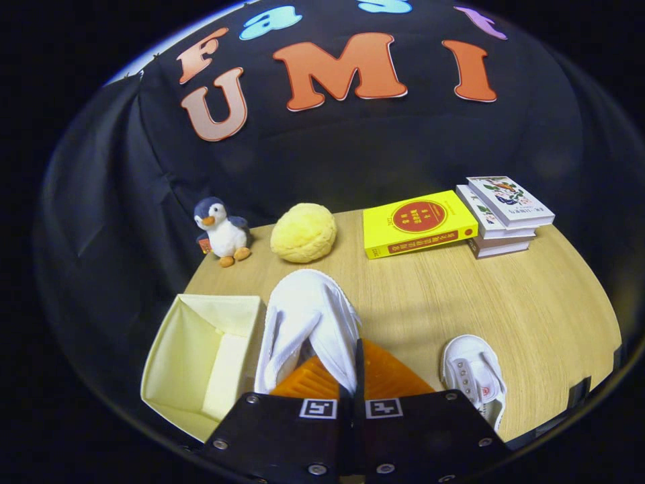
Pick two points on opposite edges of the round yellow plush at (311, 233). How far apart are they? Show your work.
Real span: about 14.8 cm
Edge pixels: (271, 233), (336, 233)
Span in pixels = 336 - 271 = 65 px
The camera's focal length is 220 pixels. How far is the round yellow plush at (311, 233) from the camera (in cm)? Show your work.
Depth = focal length * real span / span in pixels = 220 * 14.8 / 65 = 50.1 cm
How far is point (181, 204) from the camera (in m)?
0.729
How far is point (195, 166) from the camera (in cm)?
64.4
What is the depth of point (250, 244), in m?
0.610
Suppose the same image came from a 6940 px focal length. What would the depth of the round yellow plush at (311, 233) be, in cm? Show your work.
Depth = focal length * real span / span in pixels = 6940 * 14.8 / 65 = 1580.2 cm
